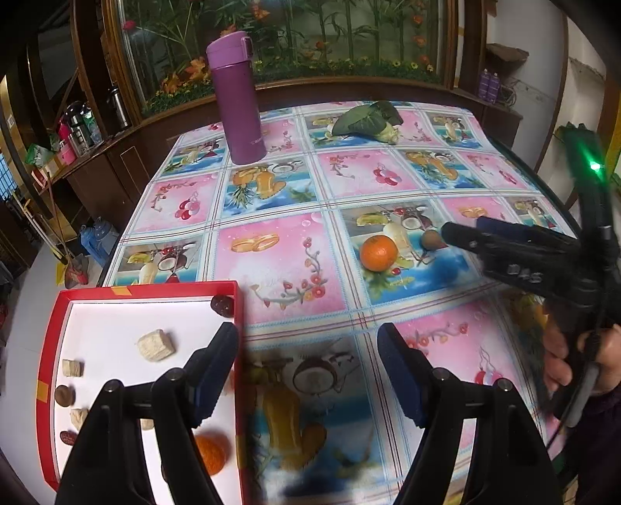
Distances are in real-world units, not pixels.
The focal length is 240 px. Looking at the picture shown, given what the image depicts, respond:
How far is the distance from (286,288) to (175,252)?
0.152m

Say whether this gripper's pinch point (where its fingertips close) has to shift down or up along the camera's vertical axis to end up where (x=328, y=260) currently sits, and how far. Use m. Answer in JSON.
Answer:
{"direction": "up", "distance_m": 0.037}

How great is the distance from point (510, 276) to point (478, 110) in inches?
59.74

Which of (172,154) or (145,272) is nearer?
(145,272)

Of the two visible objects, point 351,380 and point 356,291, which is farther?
point 356,291

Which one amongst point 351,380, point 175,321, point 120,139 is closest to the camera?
point 351,380

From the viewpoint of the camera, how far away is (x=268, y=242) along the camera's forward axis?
10.14 inches

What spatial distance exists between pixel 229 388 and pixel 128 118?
61.95 inches

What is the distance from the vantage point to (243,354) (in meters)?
0.185

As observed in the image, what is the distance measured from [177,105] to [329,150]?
111.6cm

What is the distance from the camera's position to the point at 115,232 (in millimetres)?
1151

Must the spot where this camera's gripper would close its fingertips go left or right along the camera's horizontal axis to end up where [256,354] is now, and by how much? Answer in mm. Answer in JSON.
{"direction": "left", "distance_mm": 42}

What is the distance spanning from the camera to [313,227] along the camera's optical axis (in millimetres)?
265

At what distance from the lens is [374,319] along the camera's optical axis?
0.644ft

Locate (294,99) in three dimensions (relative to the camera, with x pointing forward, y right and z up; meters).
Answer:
(1.002, -0.072, 0.823)

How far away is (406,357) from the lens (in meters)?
0.083

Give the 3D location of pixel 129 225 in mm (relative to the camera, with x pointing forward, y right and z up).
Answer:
(287, -272, 57)

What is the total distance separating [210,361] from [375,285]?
16.9 centimetres

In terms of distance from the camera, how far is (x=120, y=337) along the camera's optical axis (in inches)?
7.11

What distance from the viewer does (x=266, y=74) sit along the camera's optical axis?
939 mm

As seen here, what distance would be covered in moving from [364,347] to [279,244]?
0.138 meters

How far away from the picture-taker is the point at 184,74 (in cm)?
81.8

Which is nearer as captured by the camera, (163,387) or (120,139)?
(163,387)

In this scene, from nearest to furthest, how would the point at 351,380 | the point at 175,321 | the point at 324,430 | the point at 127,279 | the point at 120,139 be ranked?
the point at 324,430 → the point at 351,380 → the point at 175,321 → the point at 127,279 → the point at 120,139

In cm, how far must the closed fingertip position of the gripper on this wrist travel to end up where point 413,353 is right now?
6.2

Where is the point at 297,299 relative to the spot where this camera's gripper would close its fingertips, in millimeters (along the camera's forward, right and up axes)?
(84, -9, 2)

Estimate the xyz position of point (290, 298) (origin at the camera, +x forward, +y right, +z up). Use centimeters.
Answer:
(21.5, -1.6, -3.2)
